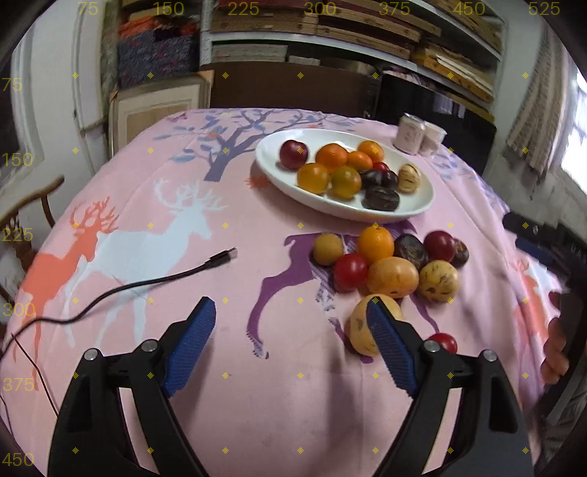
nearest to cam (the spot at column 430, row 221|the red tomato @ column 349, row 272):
the red tomato @ column 349, row 272
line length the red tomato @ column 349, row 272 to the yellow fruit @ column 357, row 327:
45 millimetres
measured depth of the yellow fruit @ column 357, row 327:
139 millimetres
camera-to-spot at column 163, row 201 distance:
232 millimetres
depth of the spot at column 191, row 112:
510 millimetres
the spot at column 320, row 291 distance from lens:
181 millimetres
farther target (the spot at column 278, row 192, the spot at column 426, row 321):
the spot at column 278, row 192
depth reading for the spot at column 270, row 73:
905 millimetres
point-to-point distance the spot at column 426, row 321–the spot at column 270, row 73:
1201 millimetres
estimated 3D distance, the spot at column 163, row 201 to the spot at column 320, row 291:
201 millimetres
